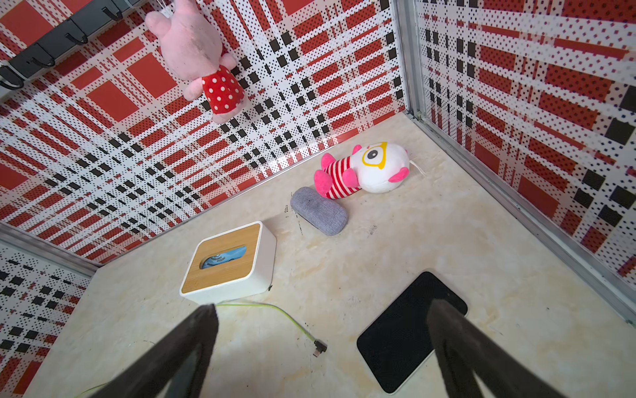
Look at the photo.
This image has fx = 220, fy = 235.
- jaw tips to the plug at (319, 348) forward along the gripper's axis: 5.4 in
- end effector line-up move for the plug at (319, 348): 0.1 in left / 9.7 in down
